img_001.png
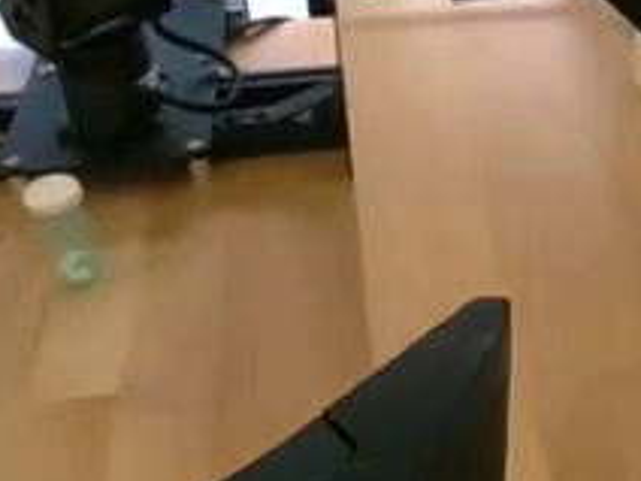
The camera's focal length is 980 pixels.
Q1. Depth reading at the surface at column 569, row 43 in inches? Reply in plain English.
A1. It's roughly 18.6 in from the lens.

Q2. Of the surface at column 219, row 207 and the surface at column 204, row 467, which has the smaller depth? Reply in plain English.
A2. Going with the surface at column 204, row 467.

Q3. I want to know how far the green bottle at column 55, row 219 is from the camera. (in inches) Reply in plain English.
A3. About 22.3 in from the camera.

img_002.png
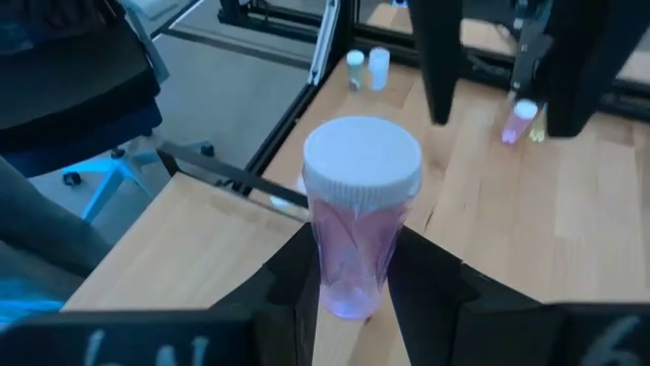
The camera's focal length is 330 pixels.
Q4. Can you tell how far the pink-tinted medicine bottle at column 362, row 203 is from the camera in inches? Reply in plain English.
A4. 2.7 in, roughly.

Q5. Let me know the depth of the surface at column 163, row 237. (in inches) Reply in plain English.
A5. 10.1 in, roughly.

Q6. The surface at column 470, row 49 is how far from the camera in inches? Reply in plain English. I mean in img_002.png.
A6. I'd say 23.1 in.

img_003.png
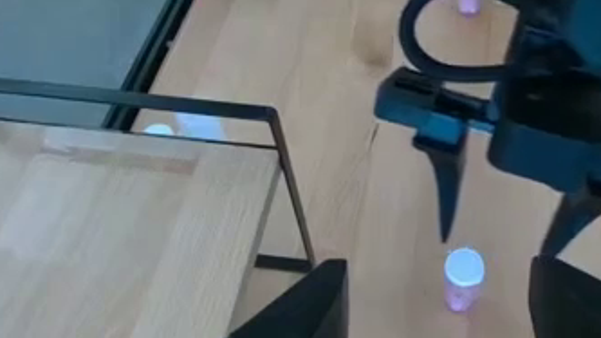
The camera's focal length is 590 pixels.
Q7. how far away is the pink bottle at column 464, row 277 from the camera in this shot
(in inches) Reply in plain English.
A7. 15.2 in, roughly.

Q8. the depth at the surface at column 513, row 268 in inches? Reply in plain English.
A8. Roughly 17.4 in from the viewpoint.

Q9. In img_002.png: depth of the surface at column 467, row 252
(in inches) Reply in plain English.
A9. Depth: 15.3 in.

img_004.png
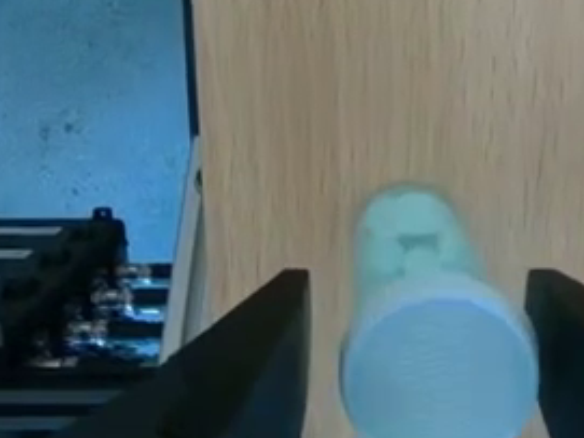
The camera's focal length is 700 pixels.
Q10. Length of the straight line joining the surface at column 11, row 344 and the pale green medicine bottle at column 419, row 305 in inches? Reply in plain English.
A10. Close to 11.8 in.

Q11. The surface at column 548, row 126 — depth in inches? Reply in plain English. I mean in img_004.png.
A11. 5.1 in from the camera.

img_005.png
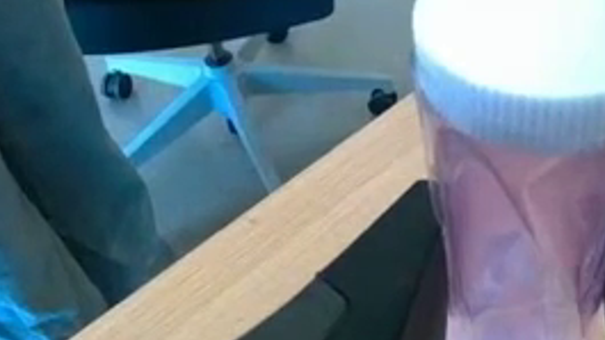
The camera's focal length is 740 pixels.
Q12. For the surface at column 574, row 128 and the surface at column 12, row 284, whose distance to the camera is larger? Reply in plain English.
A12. My answer is the surface at column 12, row 284.

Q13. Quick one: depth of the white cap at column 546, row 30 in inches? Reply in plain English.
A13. About 2.6 in from the camera.

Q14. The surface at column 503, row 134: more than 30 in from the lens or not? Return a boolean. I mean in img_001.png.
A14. false

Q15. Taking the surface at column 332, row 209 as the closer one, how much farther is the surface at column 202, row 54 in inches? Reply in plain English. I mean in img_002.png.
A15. by 76.8 in

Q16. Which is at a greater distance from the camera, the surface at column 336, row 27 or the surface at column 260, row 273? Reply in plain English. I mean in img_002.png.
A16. It would be the surface at column 336, row 27.

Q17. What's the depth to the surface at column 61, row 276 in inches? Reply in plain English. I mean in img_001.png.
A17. Somewhere near 23.9 in.

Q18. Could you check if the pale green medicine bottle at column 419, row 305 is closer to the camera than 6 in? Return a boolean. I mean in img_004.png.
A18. true

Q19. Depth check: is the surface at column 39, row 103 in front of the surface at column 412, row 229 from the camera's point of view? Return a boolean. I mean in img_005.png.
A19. false

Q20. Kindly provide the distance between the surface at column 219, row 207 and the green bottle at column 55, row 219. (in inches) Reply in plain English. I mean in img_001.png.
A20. I'd say 4.2 in.

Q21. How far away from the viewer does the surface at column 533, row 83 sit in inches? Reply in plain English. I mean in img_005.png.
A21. 2.5 in.

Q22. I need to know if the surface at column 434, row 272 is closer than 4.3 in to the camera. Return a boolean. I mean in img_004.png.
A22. true

